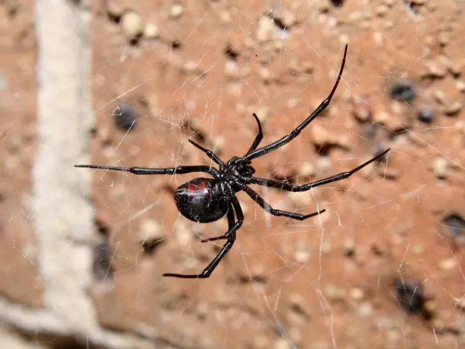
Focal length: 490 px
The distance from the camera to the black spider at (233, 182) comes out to 6.9cm.
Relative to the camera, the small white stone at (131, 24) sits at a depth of 6.0cm.
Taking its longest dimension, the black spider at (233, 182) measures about 4.1cm.
